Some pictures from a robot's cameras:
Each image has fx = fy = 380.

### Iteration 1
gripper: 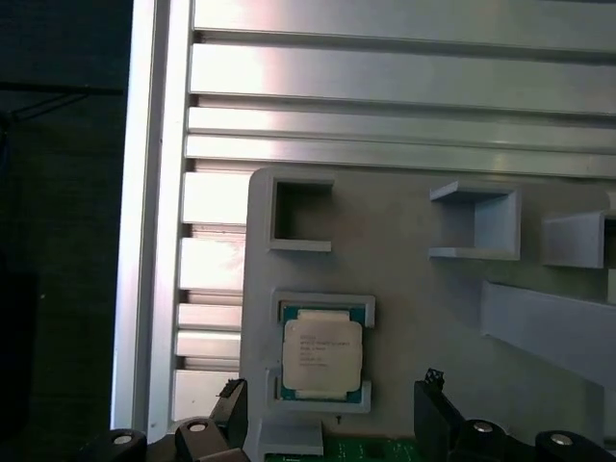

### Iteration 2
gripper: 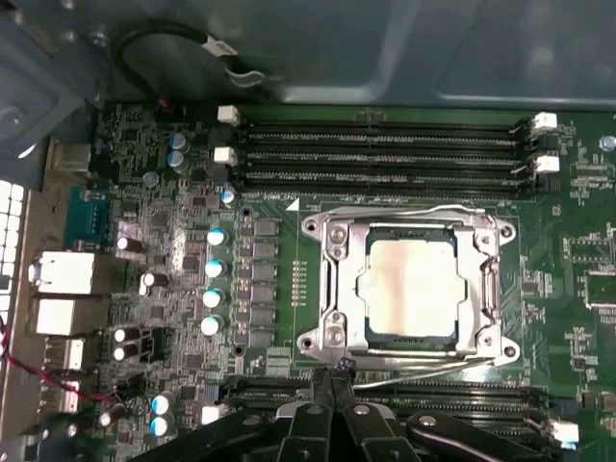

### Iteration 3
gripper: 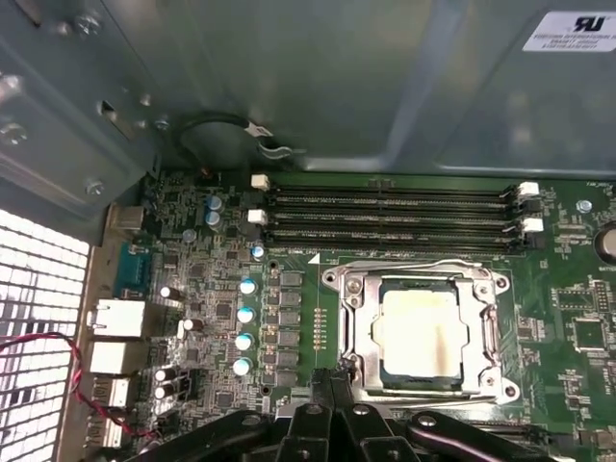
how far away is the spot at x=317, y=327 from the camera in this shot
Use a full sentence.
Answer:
The spot at x=317, y=327 sits 0.208 metres from the camera.
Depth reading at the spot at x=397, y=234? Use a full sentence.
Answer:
From where the picture was taken, the spot at x=397, y=234 is about 0.219 metres away.
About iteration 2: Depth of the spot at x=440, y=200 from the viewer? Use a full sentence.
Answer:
The spot at x=440, y=200 sits 0.187 metres from the camera.
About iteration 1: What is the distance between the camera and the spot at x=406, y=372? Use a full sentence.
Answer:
The camera's distance to the spot at x=406, y=372 comes out to 0.224 metres.
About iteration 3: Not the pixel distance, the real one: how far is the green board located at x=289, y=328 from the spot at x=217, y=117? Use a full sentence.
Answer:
The estimated distance from the spot at x=217, y=117 to the green board located at x=289, y=328 is 0.114 metres.
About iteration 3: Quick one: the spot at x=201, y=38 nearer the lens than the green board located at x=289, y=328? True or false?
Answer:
true
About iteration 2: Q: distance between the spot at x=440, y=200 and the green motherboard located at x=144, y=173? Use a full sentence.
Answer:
Taking depth into account, the spot at x=440, y=200 and the green motherboard located at x=144, y=173 are 0.149 metres apart.
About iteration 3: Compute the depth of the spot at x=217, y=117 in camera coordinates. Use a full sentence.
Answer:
The camera sees the spot at x=217, y=117 at a depth of 0.176 metres.
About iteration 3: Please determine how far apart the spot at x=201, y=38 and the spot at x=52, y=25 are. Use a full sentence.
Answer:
The distance separating the spot at x=201, y=38 and the spot at x=52, y=25 is roughly 0.044 metres.
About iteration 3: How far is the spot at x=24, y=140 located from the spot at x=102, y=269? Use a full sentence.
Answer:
A string stretched from the spot at x=24, y=140 to the spot at x=102, y=269 would measure 0.088 metres.
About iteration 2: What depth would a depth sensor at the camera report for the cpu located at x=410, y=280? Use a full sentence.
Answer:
From the lens, the cpu located at x=410, y=280 is about 0.176 metres away.
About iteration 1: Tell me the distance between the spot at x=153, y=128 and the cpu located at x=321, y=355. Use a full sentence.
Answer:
The segment joining the spot at x=153, y=128 and the cpu located at x=321, y=355 has a length of 0.168 metres.
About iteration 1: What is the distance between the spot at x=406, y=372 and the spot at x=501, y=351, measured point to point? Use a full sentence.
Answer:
Taking depth into account, the spot at x=406, y=372 and the spot at x=501, y=351 are 0.059 metres apart.
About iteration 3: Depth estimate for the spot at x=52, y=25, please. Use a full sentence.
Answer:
Looking through the camera, the spot at x=52, y=25 is about 0.111 metres away.
